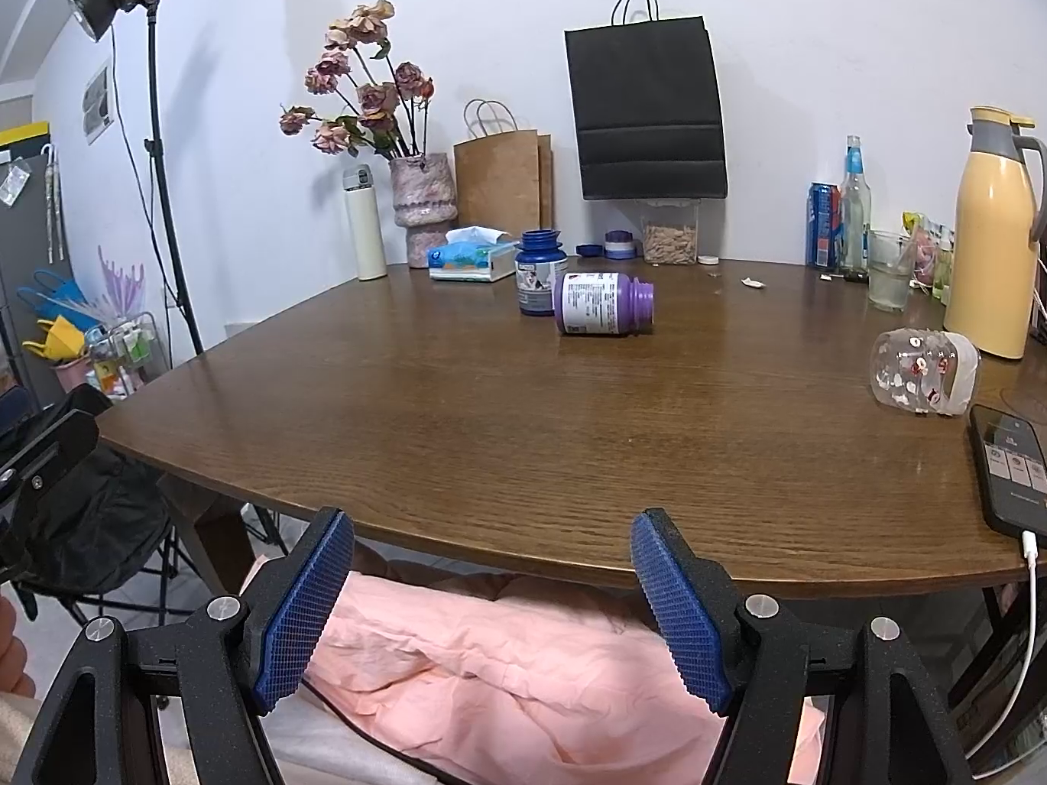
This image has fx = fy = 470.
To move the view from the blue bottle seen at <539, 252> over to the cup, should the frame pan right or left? right
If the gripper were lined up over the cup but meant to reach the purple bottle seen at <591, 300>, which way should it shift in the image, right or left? left
